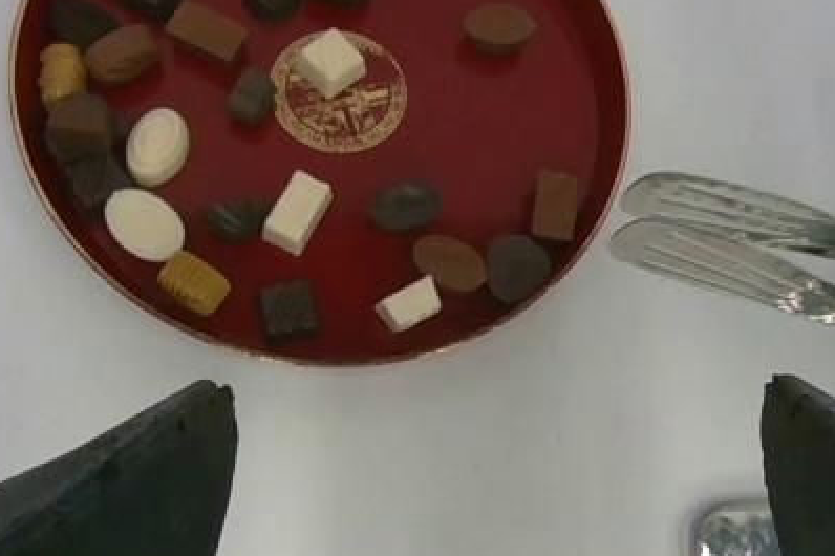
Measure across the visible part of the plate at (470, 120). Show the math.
True size ≈ 29.9 cm
Opposite edges: (13, 95), (626, 95)
Apparent size = 626 − 13 = 613 px
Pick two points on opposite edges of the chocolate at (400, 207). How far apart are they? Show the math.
True size ≈ 3.4 cm
Opposite edges: (370, 207), (439, 207)
Apparent size = 439 − 370 = 69 px
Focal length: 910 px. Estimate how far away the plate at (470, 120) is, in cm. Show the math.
Distance = focal length × true size ÷ apparent size = 910 × 29.9 ÷ 613 = 44.4 cm
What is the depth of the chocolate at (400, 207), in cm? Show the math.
Distance = focal length × true size ÷ apparent size = 910 × 3.4 ÷ 69 = 44.8 cm
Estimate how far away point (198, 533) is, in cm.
12.8
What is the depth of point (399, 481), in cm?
42.0
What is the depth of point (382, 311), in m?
0.428
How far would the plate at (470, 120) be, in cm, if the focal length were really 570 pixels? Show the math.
Distance = focal length × true size ÷ apparent size = 570 × 29.9 ÷ 613 = 27.8 cm
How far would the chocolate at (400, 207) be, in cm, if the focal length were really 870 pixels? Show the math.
Distance = focal length × true size ÷ apparent size = 870 × 3.4 ÷ 69 = 42.9 cm
